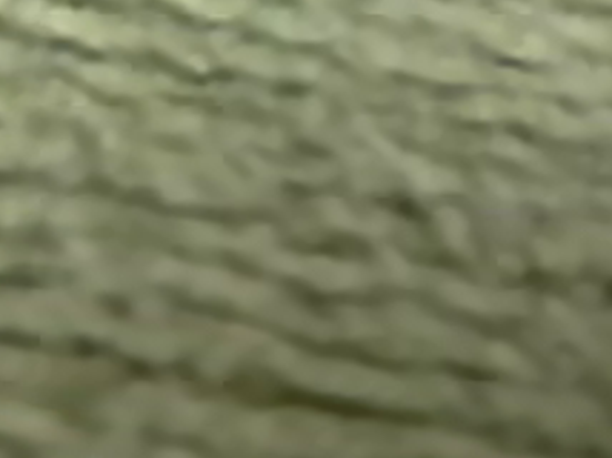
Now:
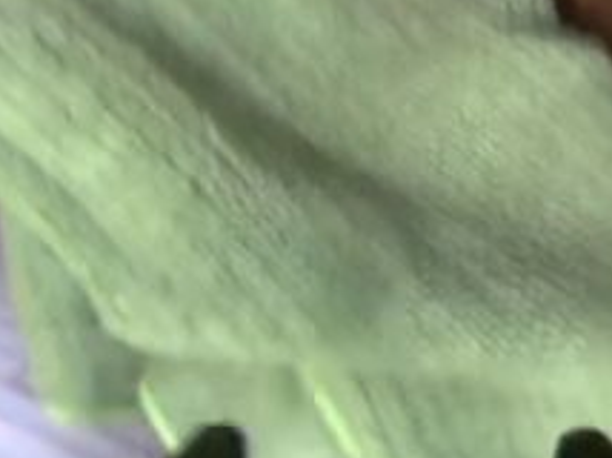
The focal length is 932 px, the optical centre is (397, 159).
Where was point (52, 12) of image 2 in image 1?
out of view
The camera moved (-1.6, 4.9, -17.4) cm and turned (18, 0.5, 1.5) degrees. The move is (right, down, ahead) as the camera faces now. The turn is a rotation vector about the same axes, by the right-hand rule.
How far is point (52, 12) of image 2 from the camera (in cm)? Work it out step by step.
In image 1: out of view, so can't triangulate
Estimated depth ≈ 23.6 cm
